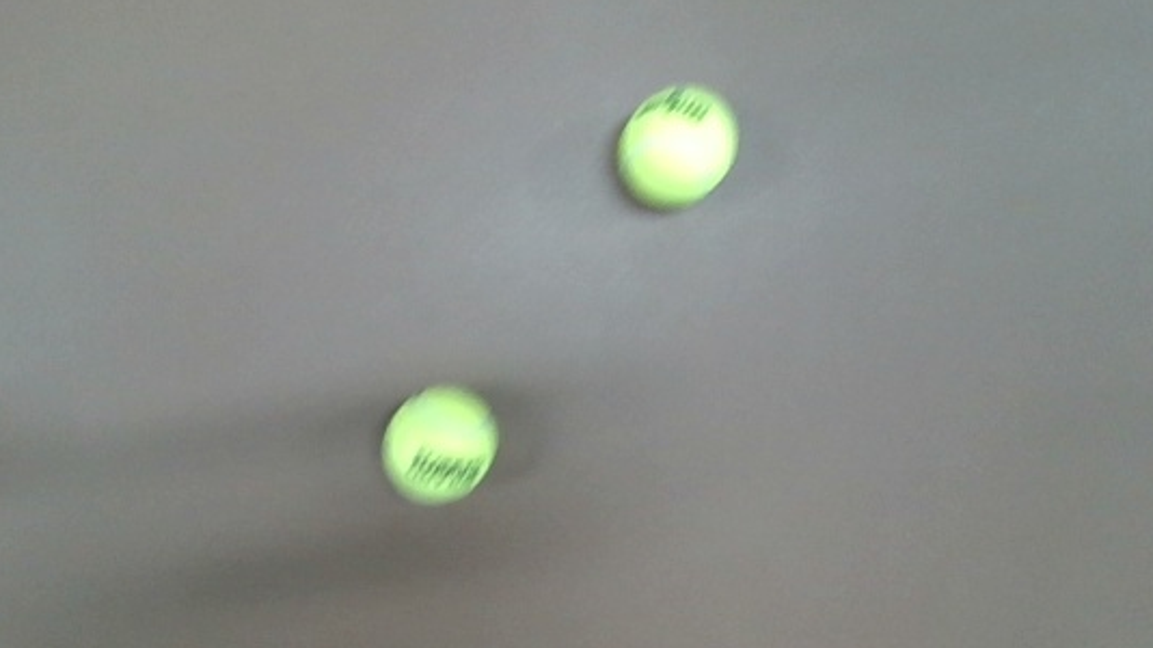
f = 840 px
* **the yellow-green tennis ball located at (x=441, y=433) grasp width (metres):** 0.069
